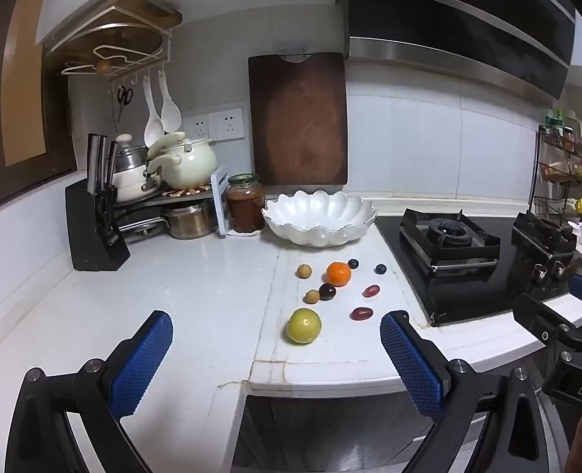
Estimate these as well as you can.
Out of point (293, 306) and point (275, 270), the one further from the camera is point (275, 270).
A straight line from point (293, 306) to point (275, 270) would be 115 millimetres long.
Along the camera's viewing axis, point (261, 217) is 664 millimetres out.
The actual distance between point (261, 217) and point (245, 280) is close to 233 millimetres.
From the lens, point (466, 218) is about 570 millimetres away.
Point (245, 280) lies at roughly 473 millimetres from the camera.
The range from the camera to point (456, 135) is 651 millimetres.
